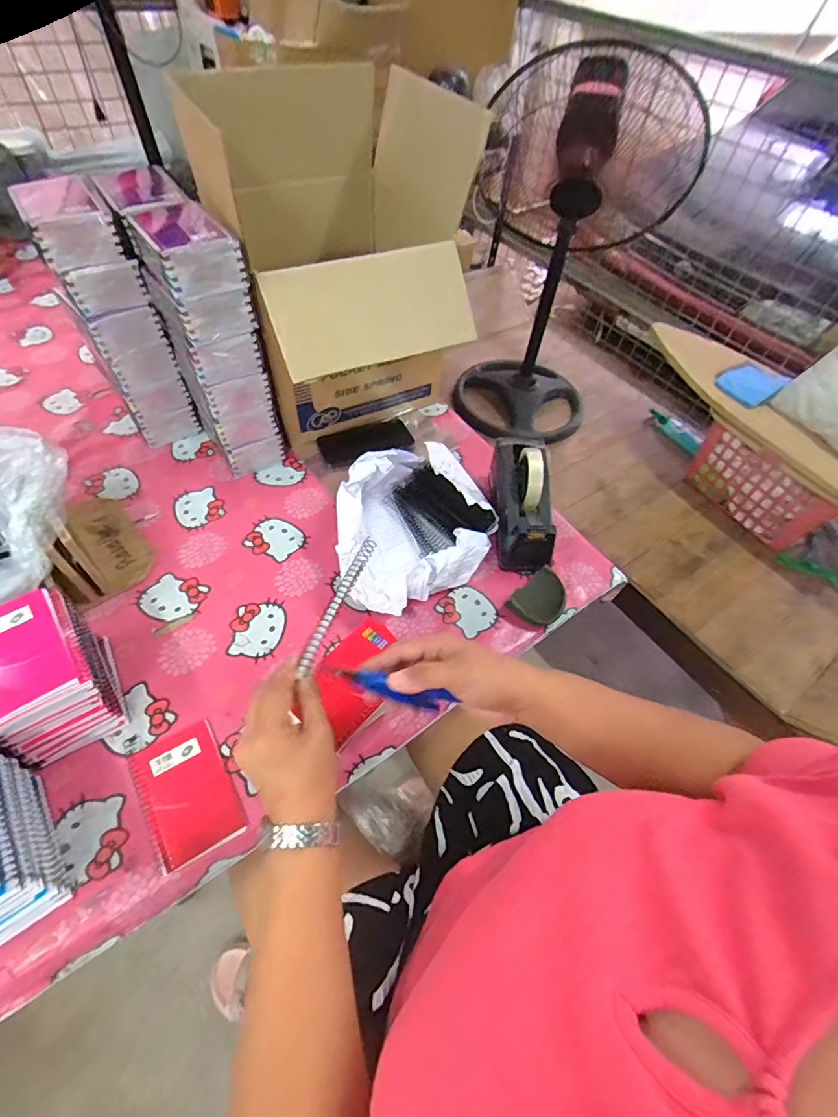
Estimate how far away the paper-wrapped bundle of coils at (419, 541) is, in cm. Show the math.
Endpoints: (398, 450), (398, 617)
Real span ≈ 24.4 cm
Span in pixels = 617 − 450 = 167 px
Focal length ≈ 480 px
Distance from the camera = focal length × real span ÷ span in pixels = 480 × 24.4 ÷ 167 = 70.1 cm
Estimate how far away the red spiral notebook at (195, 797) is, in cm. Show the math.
Endpoints: (164, 735), (210, 850)
Real span ≈ 13.4 cm
Span in pixels = √((210 − 164)² + (850 − 735)²) = 124 px
Distance from the camera = focal length × real span ÷ span in pixels = 480 × 13.4 ÷ 124 = 51.9 cm
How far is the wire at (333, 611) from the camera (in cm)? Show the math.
Endpoints: (371, 538), (297, 677)
Real span ≈ 14.4 cm
Span in pixels = √((371 − 297)² + (677 − 538)²) = 157 px
Distance from the camera = focal length × real span ÷ span in pixels = 480 × 14.4 ÷ 157 = 44.0 cm
